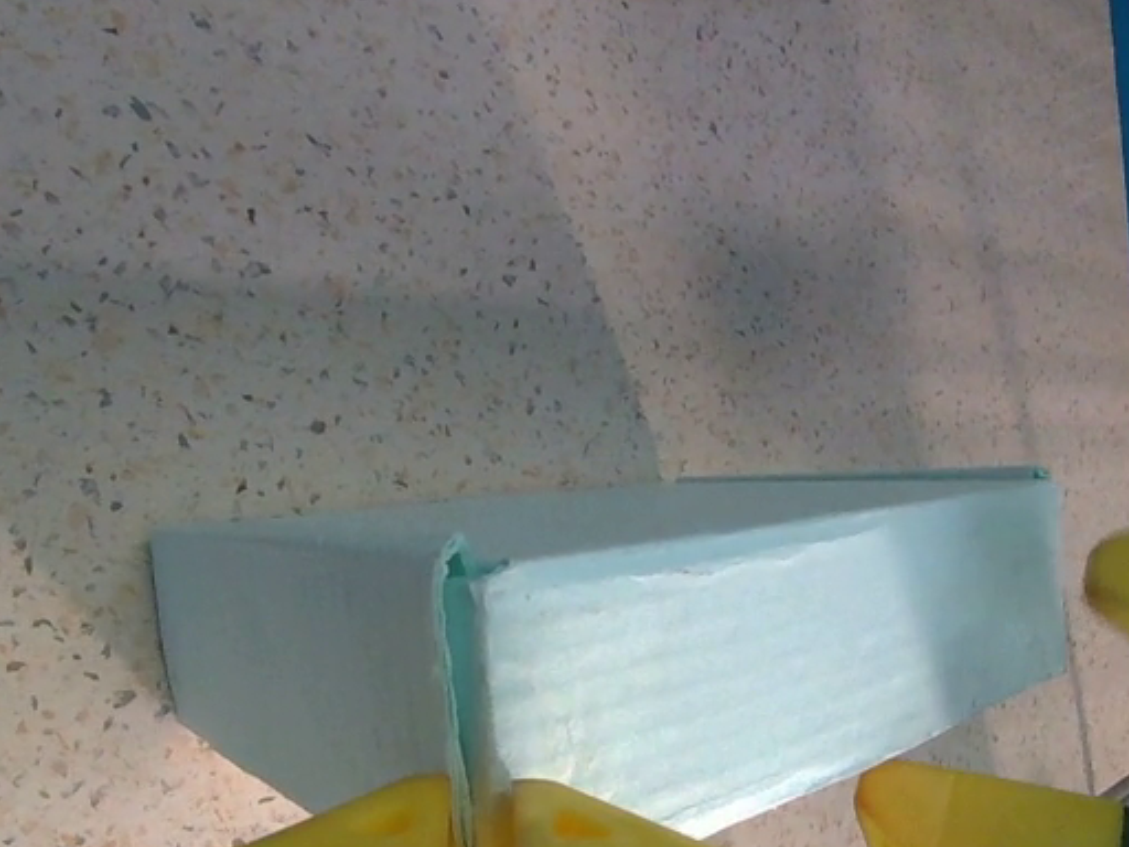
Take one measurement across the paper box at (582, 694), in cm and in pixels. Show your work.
Physical size: about 17.2 cm
Edge pixels: (196, 731), (1065, 648)
Size in pixels = sqrt((1065 - 196)^2 + (731 - 648)^2) = 873 px
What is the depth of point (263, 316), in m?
0.189
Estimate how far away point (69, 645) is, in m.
0.162
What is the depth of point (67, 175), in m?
0.167
